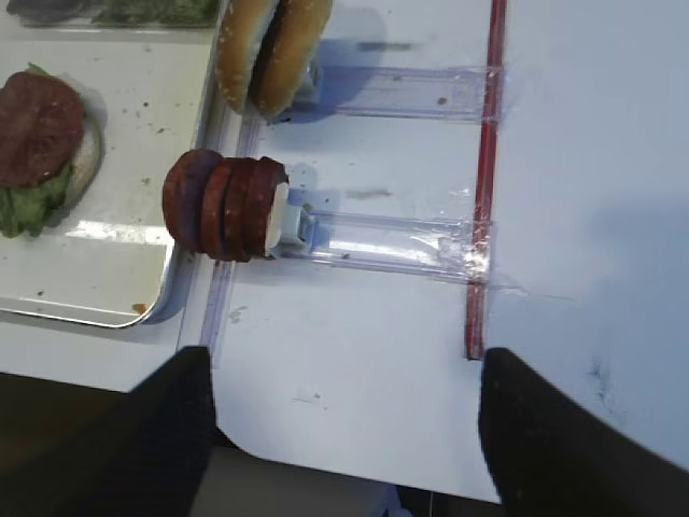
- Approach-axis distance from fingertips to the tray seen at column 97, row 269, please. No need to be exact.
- Around 24 cm.
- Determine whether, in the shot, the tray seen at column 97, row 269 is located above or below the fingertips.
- Above.
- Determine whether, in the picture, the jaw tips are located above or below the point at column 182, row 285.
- Below.
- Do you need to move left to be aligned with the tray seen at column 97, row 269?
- Yep.
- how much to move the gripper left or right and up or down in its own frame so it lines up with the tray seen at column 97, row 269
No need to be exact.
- Left 17 cm and down 8 cm.
